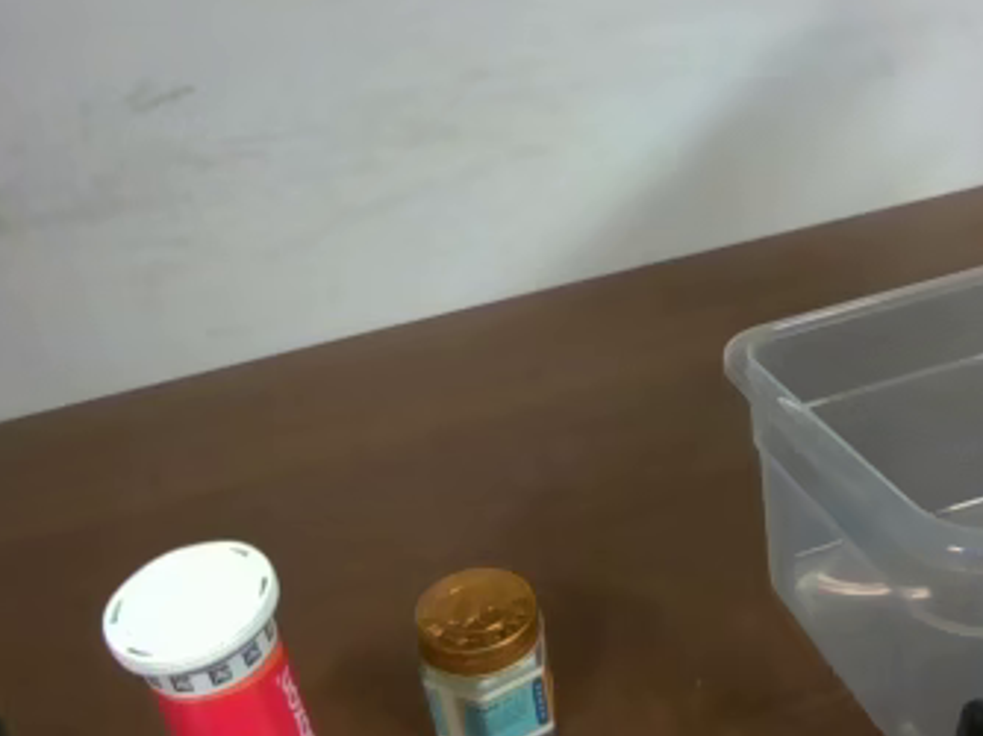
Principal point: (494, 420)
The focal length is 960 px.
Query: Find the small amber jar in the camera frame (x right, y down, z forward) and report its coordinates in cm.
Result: (-0.4, 5.8, 29.4)
